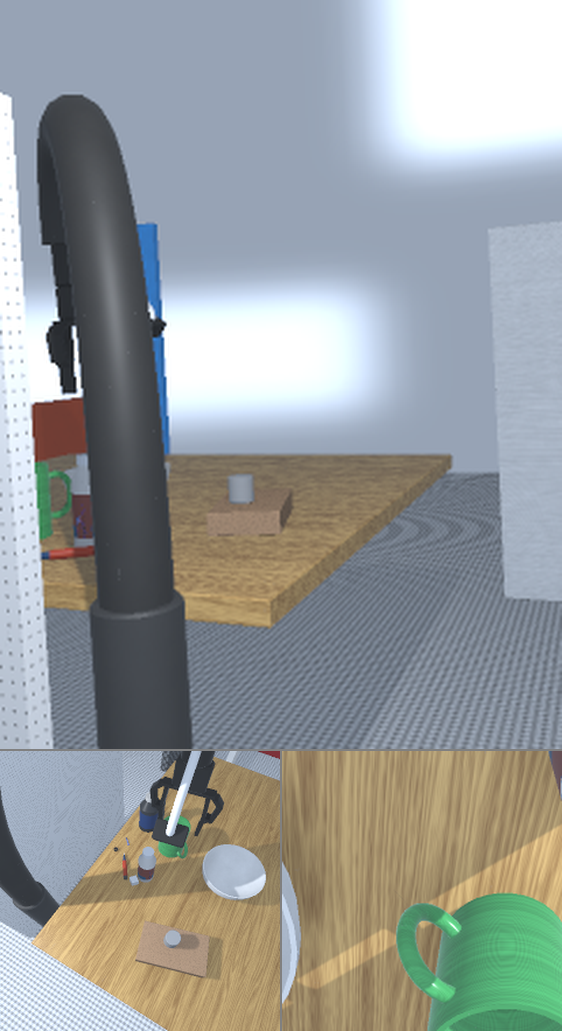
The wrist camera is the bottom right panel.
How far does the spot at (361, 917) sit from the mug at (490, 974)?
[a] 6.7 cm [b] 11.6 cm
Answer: [b] 11.6 cm
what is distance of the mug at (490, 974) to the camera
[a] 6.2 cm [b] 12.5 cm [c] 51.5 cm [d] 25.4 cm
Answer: [d] 25.4 cm
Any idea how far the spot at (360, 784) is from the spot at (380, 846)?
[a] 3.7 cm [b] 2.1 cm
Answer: [a] 3.7 cm
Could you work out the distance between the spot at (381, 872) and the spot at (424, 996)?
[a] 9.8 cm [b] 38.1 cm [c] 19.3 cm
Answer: [a] 9.8 cm
